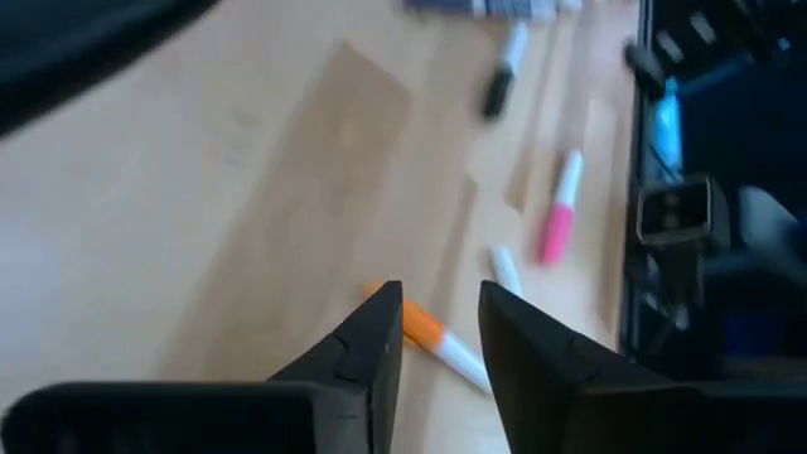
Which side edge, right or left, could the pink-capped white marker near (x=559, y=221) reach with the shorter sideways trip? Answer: Right
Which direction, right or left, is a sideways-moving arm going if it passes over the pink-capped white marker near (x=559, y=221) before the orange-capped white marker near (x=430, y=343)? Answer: Left
